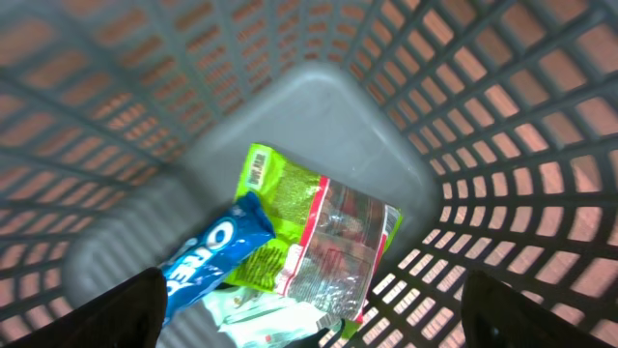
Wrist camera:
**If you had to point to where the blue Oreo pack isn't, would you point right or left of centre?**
right

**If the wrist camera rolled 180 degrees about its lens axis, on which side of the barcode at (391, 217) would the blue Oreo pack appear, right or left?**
right

